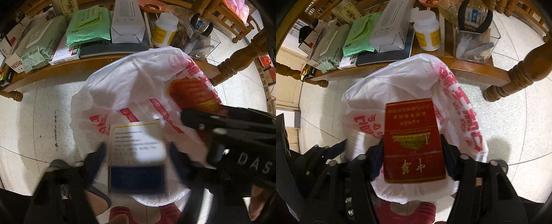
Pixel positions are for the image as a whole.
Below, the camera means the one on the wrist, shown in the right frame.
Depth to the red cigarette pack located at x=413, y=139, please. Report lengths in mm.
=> 97 mm
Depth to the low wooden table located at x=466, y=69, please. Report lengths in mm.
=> 182 mm
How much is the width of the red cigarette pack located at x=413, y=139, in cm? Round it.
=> 6 cm
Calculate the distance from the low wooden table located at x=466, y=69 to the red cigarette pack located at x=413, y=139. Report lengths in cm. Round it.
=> 17 cm
